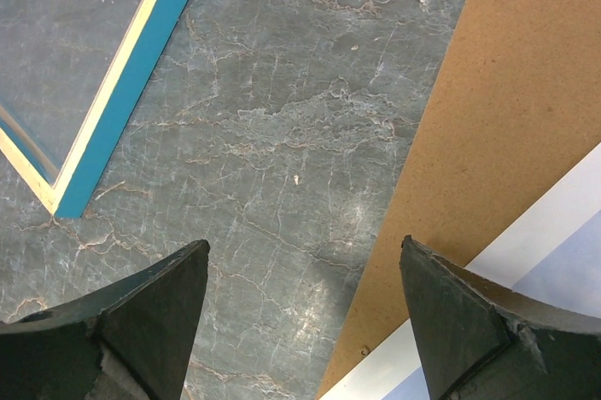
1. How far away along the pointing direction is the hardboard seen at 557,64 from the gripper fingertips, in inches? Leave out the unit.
2.1
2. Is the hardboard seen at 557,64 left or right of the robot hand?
right
